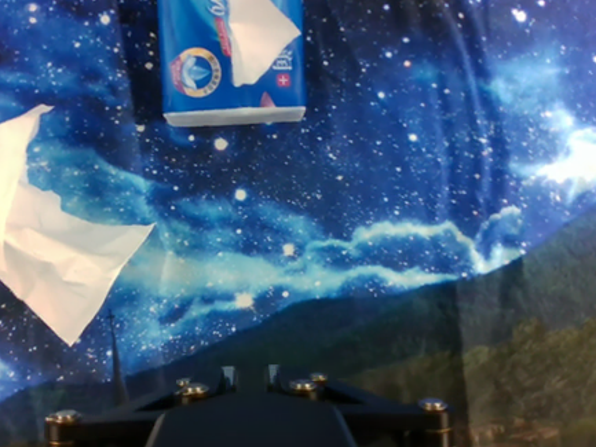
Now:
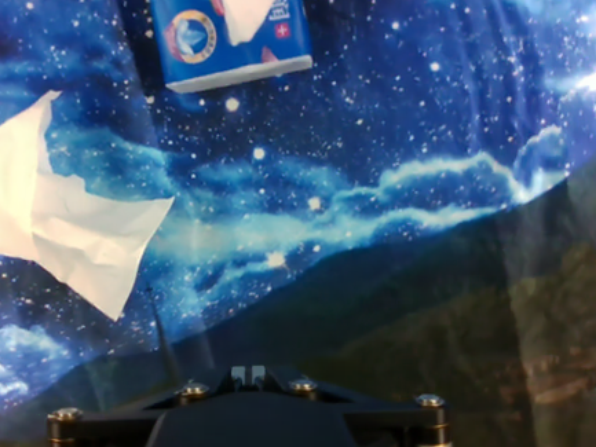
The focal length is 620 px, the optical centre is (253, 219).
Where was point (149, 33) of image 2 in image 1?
[149, 65]
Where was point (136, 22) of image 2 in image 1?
[138, 53]
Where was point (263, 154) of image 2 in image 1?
[244, 196]
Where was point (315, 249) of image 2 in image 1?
[284, 295]
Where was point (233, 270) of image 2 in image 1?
[200, 306]
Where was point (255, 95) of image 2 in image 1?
[243, 138]
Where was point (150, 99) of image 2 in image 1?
[141, 128]
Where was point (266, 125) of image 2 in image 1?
[251, 169]
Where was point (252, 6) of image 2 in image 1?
[259, 53]
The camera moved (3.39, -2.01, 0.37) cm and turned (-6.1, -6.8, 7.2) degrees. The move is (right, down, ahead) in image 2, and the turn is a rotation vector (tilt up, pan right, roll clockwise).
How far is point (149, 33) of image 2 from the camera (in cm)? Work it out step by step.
Match in image 1: (149, 65)
Lens distortion: small
Corrected for the turn = (149, 65) rotated by (6.1, 6.8, -7.2) degrees = (198, 6)
Shift in x = 198 - 149 = 49 px
Pixels from centre = 198 - 253 = -55 px
Depth = (focal length * move right - pixels from centre * move ahead) / shift = (620 * 3.39 - (-55) * 0.37) / 49 = (2101.8 - (-20.35)) / 49 = 2122.15 / 49 = 43.3 cm
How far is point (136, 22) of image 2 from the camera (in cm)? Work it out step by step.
Match in image 1: (138, 53)
Lens distortion: small
Corrected for the turn = (138, 53) rotated by (6.1, 6.8, -7.2) degrees = (186, -5)
Shift in x = 186 - 136 = 50 px
Pixels from centre = 186 - 253 = -67 px
Depth = (focal length * move right - pixels from centre * move ahead) / shift = (620 * 3.39 - (-67) * 0.37) / 50 = (2101.8 - (-24.79)) / 50 = 2126.59 / 50 = 42.5 cm
